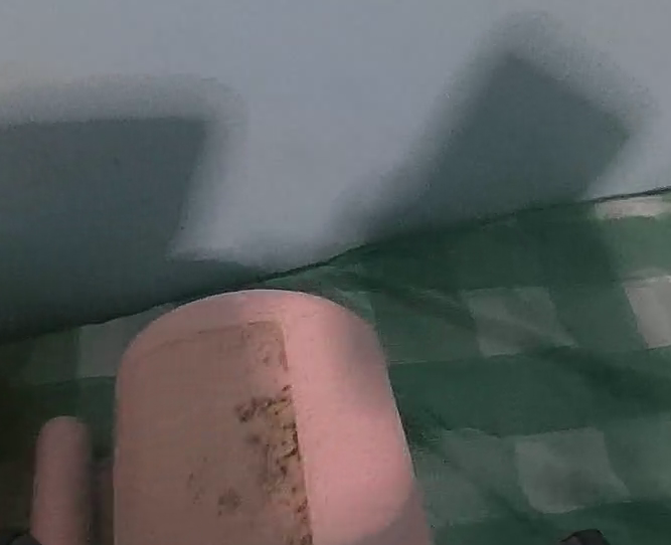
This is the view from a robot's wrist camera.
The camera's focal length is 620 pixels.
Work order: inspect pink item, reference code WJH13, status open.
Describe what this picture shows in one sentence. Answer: A rounded pink object with brown specks sits in front of a green and white checked cloth, with dark shadows on the pale surface behind it.
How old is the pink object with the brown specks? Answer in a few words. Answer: Can't tell from the photo
the depth at the spot at 645,43? Answer: 16.4cm.
Which of these is closer to the viewer: the spot at 534,221 or the green checked cloth near 650,379? Answer: The green checked cloth near 650,379.
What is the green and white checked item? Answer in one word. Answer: Cloth
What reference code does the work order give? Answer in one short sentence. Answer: The reference code is WJH13.
Distance of the spot at 561,341 from the lens? Answer: 19.7cm.
